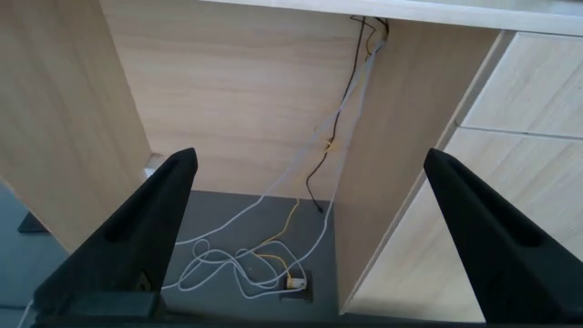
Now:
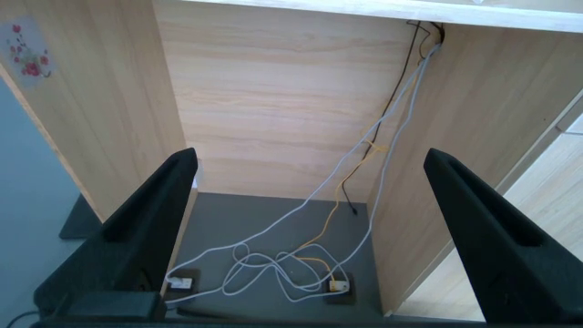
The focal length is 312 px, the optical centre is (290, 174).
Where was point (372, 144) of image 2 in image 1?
[328, 141]
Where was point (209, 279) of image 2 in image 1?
[166, 274]
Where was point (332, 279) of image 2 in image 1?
[289, 276]
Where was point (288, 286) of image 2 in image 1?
[244, 283]
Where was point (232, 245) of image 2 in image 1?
[190, 240]
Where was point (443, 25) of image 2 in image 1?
[388, 22]
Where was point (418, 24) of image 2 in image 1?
[363, 19]
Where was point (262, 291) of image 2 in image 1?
[219, 287]
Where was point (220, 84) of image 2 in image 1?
[174, 78]
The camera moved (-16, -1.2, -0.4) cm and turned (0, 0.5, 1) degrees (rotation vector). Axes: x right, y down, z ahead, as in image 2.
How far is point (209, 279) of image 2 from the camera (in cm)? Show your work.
Match in image 1: (166, 274)
Lens distortion: small
Without the rotation = (166, 274) rotated by (0, -0.5, -1) degrees = (165, 277)
Disparity in x = 165 − 209 = -44 px
Pixels from centre = 165 − 290 = -125 px
Depth = (focal length × move right − pixels from centre × move ahead) ÷ disparity = (312 × (-16) − (-125) × (-0.4)) ÷ (-44) = (-4992 − 50) ÷ (-44) = -5042 ÷ (-44) = 114.6 cm
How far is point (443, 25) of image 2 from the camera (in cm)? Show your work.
Match in image 1: (388, 22)
Lens distortion: small
Without the rotation = (388, 22) rotated by (0, -0.5, -1) degrees = (382, 21)
Disparity in x = 382 − 443 = -61 px
Pixels from centre = 382 − 290 = 92 px
Depth = (focal length × move right − pixels from centre × move ahead) ÷ disparity = (312 × (-16) − 92 × (-0.4)) ÷ (-61) = (-4992 − (-36.8)) ÷ (-61) = -4955.2 ÷ (-61) = 81.2 cm
